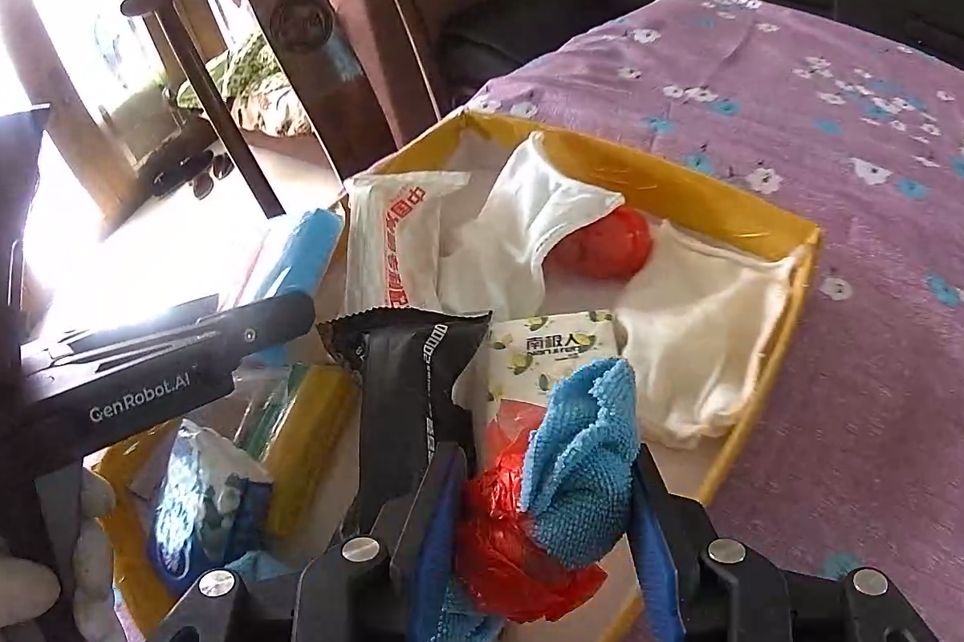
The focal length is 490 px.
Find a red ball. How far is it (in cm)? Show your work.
Position in the image: (601, 244)
Edges: (567, 275), (651, 228)
Size in pixels = sqrt((651 - 567)^2 + (275 - 228)^2) = 96 px
True size: about 4.8 cm
Distance from the camera = focal length * true size / size in pixels = 490 * 4.8 / 96 = 24.5 cm
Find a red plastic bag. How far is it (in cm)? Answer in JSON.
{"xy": [512, 544], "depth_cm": 9.4}
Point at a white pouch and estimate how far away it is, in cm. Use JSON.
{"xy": [393, 248], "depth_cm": 22.5}
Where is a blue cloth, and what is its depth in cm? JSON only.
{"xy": [585, 455], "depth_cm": 9.8}
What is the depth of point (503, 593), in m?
0.09
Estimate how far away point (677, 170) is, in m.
0.23
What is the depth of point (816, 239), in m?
0.20
